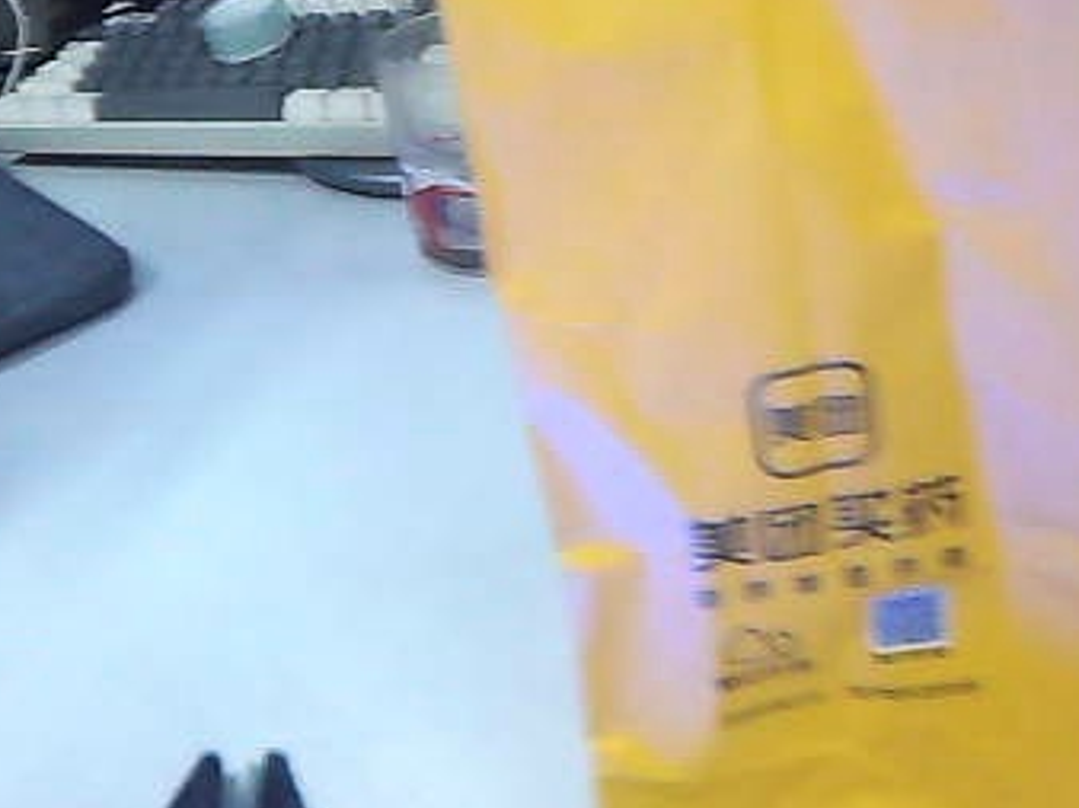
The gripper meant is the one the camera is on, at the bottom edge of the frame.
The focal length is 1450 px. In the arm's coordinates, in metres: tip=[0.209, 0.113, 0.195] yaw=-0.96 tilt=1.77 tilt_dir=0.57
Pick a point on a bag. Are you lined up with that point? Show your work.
Bag: at (806, 158)
Where the gripper would land if it went straight down: below the image
Error right in the image ≈ 0.070 m
Error up in the image ≈ 0.131 m
Image right, in the arm's axes = (cos(yaw), sin(yaw)) = (cos(-0.96), sin(-0.96)) = (0.574, -0.819)
Image up, in the arm's axes = (-sin(yaw), cos(yaw)) = (0.819, 0.574)
Move = error right × image right + error up × image up = 0.070 × (0.574, -0.819) + 0.131 × (0.819, 0.574) = (0.147, 0.018) m
New position = tip + move = (0.209, 0.113) + (0.147, 0.018) = (0.356, 0.131) m
Distance to move = √(0.147² + 0.018²) = 0.148 m
Lined up (within 0.02 m)? 0.148 ≥ 0.02, so no
